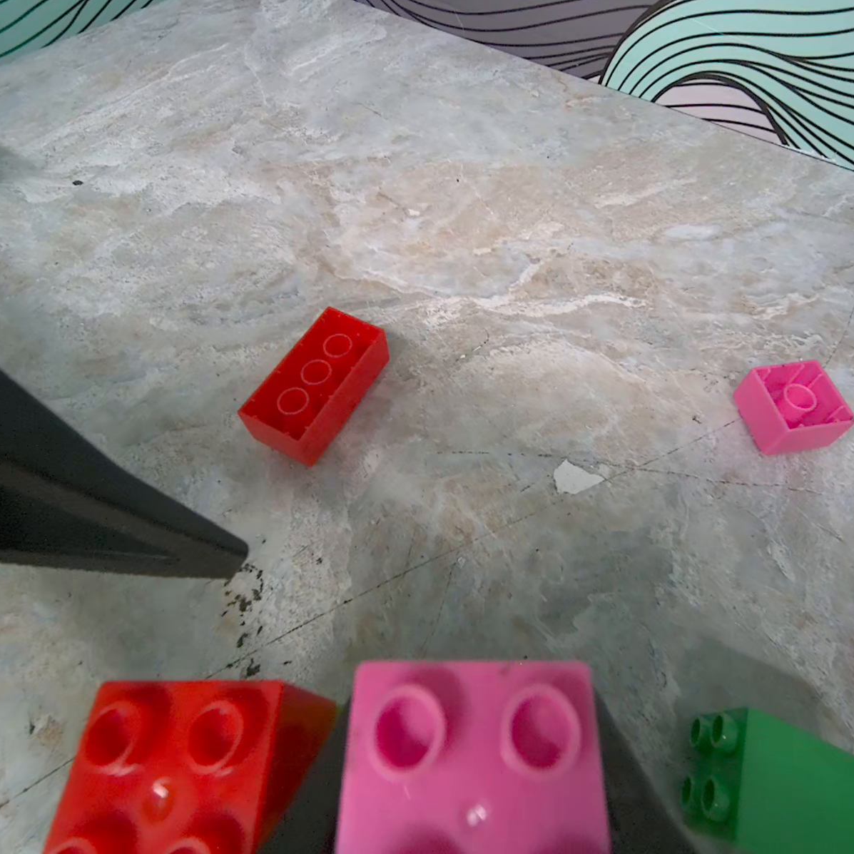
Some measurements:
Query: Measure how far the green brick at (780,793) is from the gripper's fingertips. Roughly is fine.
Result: Approx. 10 centimetres
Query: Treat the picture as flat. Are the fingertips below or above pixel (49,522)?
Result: Below
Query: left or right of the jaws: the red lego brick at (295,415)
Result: Left
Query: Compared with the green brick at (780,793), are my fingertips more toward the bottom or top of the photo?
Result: Top
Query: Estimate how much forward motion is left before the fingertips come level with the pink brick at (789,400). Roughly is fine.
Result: Approx. 13 centimetres
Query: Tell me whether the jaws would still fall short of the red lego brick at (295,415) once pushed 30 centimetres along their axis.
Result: No
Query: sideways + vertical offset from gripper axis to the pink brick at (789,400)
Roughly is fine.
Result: Right 14 centimetres, up 0 centimetres
